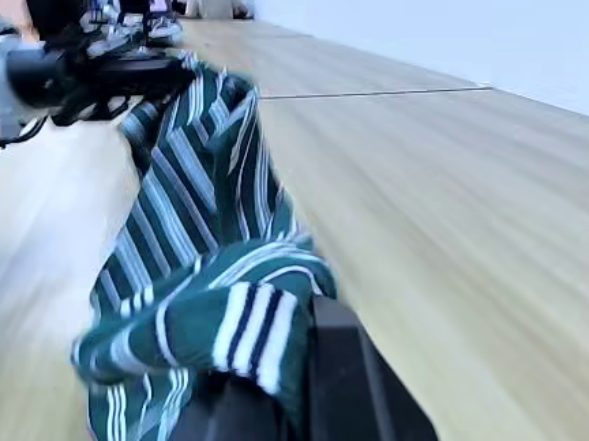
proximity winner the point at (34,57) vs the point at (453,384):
the point at (453,384)
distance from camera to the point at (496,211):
16.5 inches
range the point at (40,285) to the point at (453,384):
12.9 inches
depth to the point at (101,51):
14.8 inches
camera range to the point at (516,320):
11.0 inches
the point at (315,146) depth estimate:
23.9 inches
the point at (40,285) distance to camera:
13.7 inches
